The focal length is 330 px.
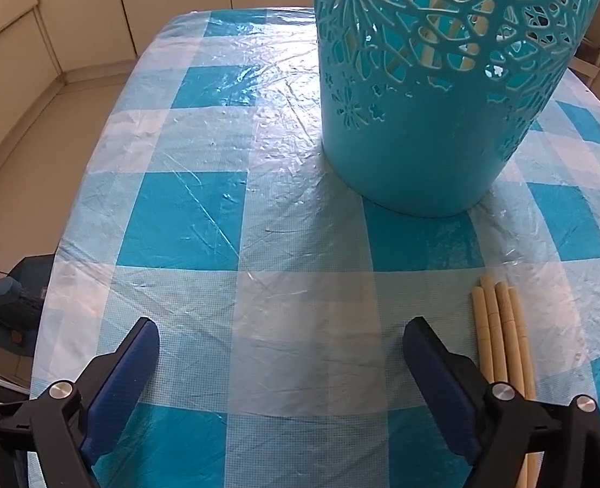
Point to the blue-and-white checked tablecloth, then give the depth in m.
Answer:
(227, 213), 0.147 m

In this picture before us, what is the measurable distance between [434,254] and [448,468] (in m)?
0.090

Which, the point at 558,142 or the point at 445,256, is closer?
the point at 445,256

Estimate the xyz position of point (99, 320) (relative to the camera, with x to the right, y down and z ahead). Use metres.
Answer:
(-0.081, 0.032, 0.116)

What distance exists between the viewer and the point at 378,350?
4.59 inches

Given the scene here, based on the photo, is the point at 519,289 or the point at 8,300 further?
the point at 8,300

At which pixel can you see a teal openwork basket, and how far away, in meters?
[449, 57], 0.080 meters

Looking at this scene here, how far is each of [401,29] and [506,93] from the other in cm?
4.0

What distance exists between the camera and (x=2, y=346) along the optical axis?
16.52 inches

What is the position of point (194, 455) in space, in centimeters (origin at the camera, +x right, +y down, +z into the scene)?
(-3.4, 7.2, 9.3)

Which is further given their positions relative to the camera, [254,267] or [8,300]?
[8,300]

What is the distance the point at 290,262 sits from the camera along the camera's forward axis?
0.135 meters

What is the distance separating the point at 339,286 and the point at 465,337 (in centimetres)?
5.7

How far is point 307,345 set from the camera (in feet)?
0.384

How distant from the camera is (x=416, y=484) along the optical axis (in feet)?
0.290

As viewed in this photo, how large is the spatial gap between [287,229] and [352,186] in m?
0.040

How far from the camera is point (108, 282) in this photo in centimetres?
12.5

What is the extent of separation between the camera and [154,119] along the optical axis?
0.596 feet

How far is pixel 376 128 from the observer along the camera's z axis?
0.120 m
